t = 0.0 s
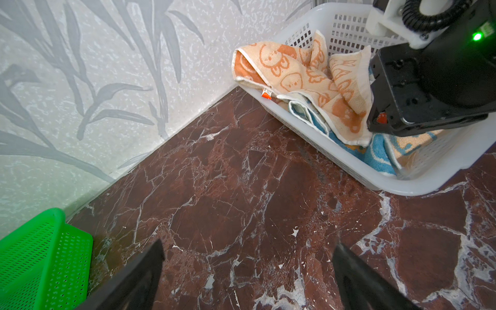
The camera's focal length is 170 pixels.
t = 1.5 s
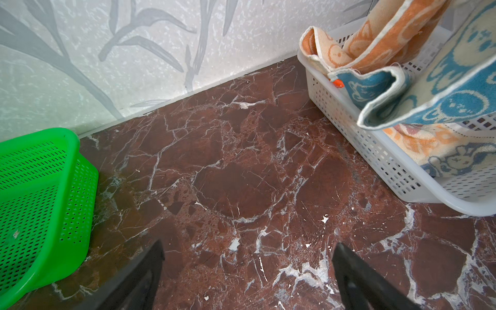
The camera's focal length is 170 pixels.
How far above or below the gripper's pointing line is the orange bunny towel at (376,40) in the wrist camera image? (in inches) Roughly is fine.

I'd say 4 inches up.

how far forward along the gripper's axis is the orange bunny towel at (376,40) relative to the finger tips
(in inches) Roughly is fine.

About 8 inches, forward only.

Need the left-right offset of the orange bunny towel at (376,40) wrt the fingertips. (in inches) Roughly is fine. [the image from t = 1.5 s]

Roughly 7 inches right.

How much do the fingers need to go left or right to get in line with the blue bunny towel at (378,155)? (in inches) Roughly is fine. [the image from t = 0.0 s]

About 6 inches right.

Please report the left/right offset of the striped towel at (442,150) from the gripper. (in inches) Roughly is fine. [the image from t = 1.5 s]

About 13 inches right.

